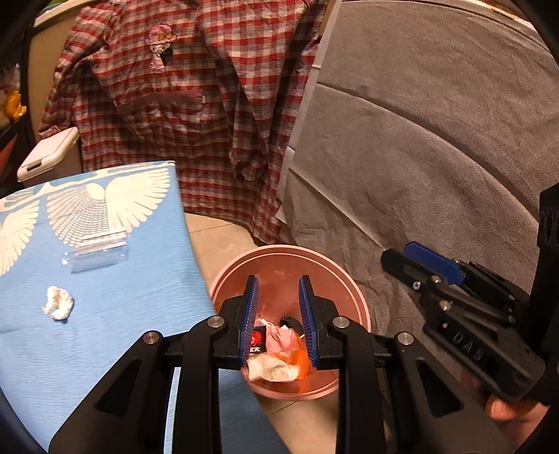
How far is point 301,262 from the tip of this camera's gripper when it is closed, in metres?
0.253

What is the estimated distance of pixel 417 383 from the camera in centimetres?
4.2

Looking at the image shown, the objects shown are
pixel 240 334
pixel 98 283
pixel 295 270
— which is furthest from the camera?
pixel 295 270

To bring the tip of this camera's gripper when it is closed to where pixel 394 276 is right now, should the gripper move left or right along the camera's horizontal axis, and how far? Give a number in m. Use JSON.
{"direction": "right", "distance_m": 0.079}

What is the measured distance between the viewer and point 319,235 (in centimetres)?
41.8

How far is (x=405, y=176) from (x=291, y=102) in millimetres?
296

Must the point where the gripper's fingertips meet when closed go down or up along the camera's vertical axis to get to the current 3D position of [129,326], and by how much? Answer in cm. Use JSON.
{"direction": "down", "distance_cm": 7.1}

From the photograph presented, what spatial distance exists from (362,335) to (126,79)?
0.731 m

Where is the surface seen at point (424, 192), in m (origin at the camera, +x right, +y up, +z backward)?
(0.182, 0.045, -0.224)

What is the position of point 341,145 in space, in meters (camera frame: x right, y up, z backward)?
(0.103, 0.136, -0.327)

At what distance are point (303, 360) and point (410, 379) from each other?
35.4 cm

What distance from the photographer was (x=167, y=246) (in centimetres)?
25.4

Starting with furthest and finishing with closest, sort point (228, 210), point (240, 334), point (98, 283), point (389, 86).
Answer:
point (228, 210) > point (389, 86) > point (98, 283) > point (240, 334)

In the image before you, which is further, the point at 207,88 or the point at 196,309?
the point at 207,88

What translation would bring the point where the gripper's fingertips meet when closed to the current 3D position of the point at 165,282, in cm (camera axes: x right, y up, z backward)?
(-13.2, -2.9, -8.8)

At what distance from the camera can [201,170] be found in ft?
2.070

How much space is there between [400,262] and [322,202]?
0.905 ft

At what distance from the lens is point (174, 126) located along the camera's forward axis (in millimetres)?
500

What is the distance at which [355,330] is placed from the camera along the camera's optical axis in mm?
72

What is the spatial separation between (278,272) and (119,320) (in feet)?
0.928

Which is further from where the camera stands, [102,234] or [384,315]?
[384,315]

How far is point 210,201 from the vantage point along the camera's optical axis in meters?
0.695

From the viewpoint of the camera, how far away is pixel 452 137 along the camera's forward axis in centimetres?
17.1

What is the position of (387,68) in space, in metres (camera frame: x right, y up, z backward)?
(0.152, 0.224, -0.212)

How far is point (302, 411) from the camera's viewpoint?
0.377 meters

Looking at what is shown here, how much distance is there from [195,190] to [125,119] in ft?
1.146

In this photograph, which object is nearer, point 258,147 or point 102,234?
point 102,234
